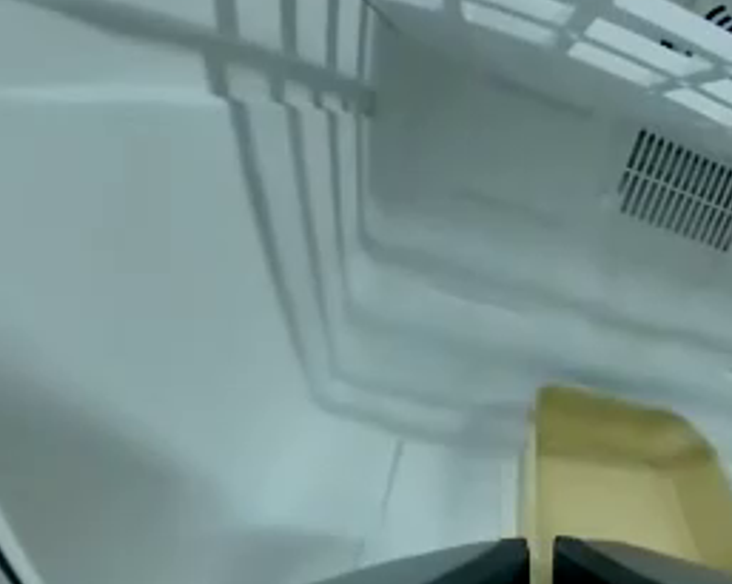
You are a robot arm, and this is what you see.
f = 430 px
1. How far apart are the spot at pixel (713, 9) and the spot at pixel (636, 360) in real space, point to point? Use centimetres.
21.7 centimetres
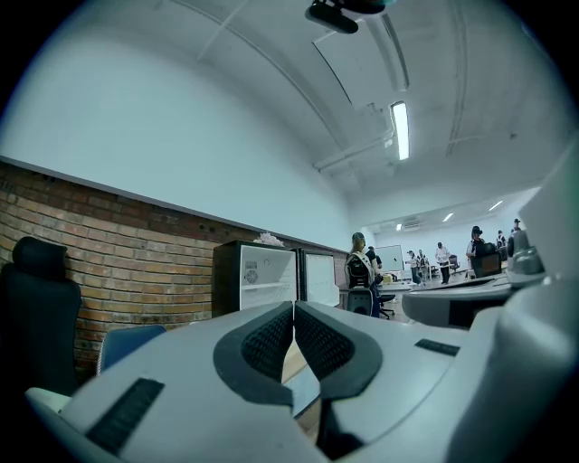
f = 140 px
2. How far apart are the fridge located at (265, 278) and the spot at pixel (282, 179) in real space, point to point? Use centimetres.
105.2 centimetres
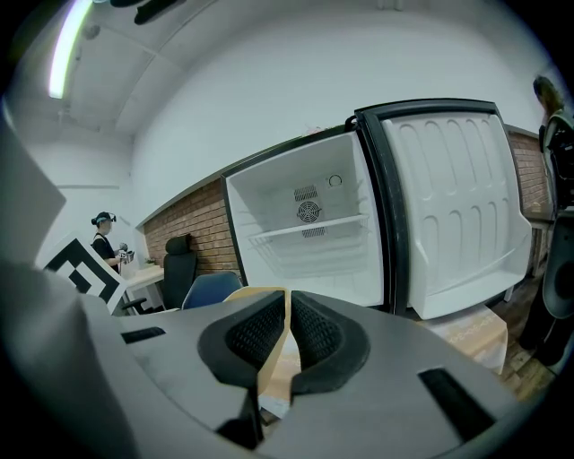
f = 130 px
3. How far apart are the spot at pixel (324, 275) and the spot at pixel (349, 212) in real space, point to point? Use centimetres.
26.5 centimetres
